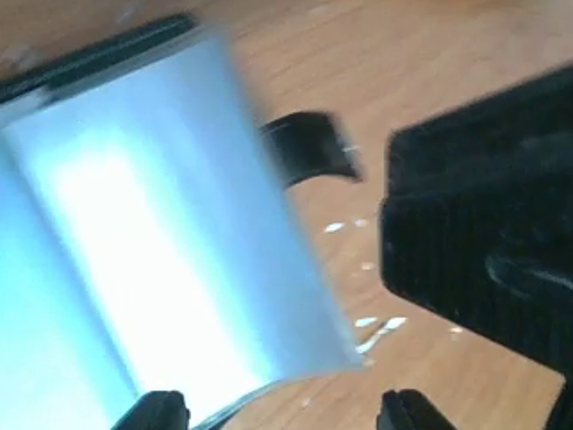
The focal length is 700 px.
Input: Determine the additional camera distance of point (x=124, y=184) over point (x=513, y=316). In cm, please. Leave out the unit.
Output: 8.2
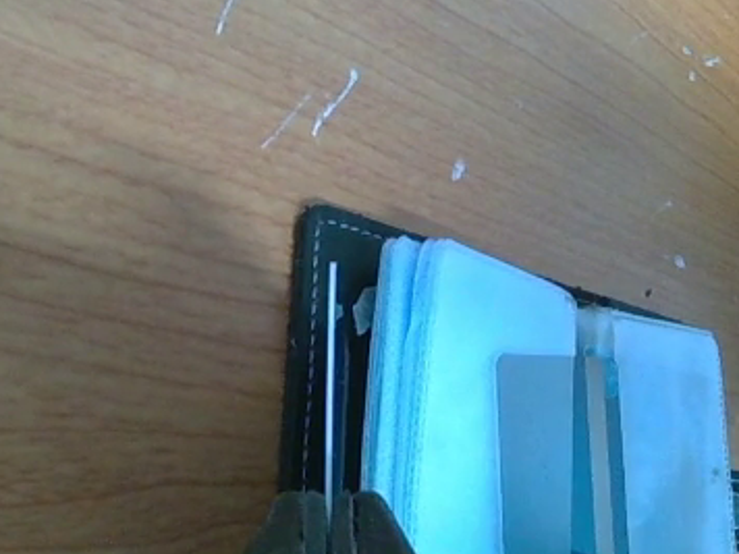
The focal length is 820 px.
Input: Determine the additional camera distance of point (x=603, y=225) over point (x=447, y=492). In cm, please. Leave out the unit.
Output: 7.8
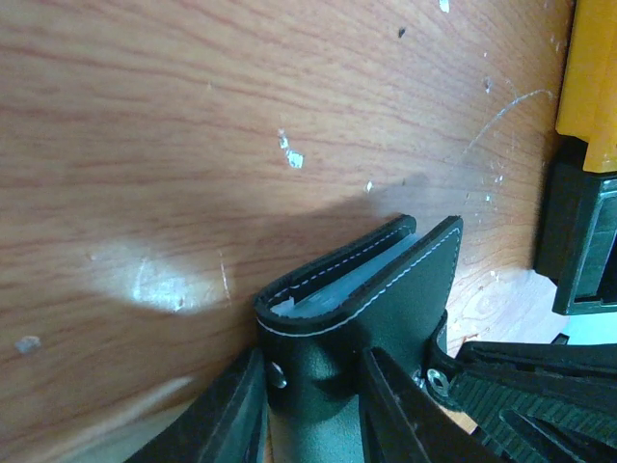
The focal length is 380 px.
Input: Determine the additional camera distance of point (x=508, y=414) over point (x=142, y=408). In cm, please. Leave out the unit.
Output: 3.3
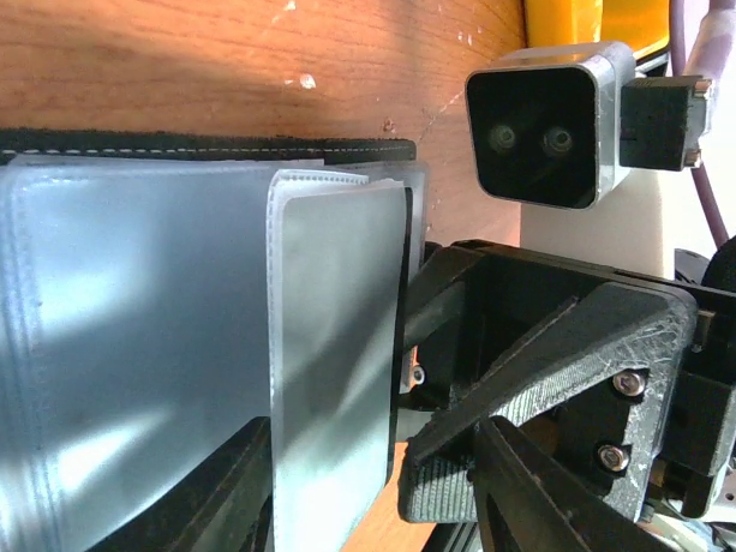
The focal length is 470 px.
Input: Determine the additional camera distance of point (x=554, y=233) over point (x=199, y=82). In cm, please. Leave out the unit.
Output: 6.4
